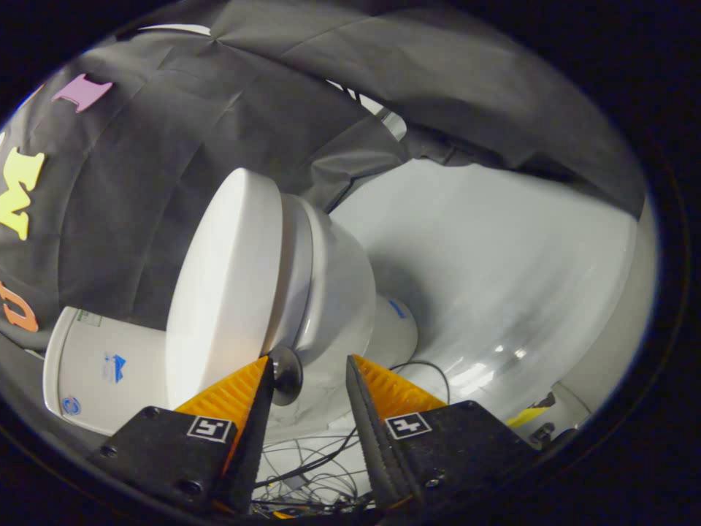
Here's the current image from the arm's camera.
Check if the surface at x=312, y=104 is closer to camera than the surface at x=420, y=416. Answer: No.
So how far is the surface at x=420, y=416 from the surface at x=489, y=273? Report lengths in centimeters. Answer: 48.0cm.
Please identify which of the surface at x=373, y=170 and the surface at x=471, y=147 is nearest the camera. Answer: The surface at x=471, y=147.
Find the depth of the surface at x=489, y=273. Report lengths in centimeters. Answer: 45.6cm.
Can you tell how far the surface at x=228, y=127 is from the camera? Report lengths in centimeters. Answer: 66.6cm.
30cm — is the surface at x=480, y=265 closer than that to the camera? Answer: No.
